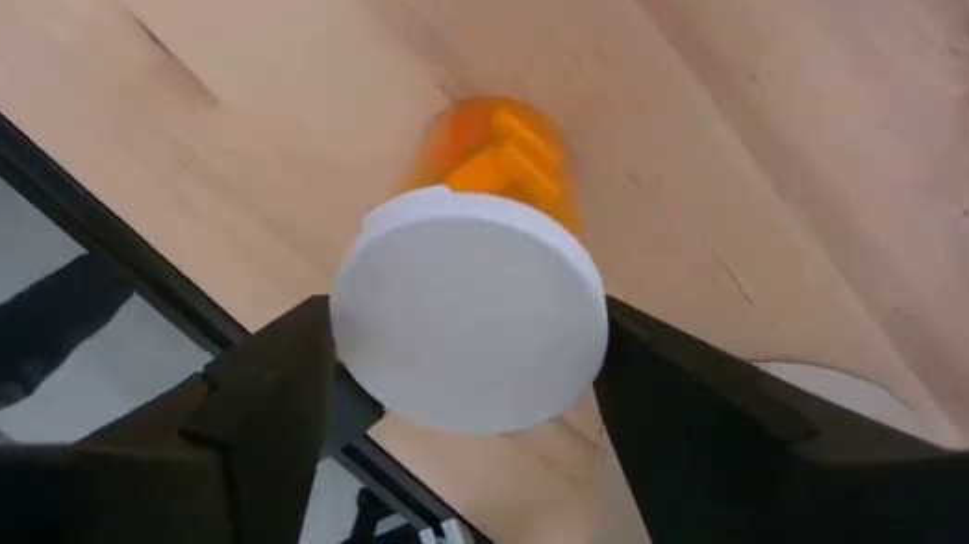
Question: What's the grasp width for the white cap? Answer in metres. A rough figure will do. Just the number.
Answer: 0.04

Question: In this picture, how far from the camera is the white cap? Answer in metres. A rough figure will do. Just the number.
Answer: 0.09

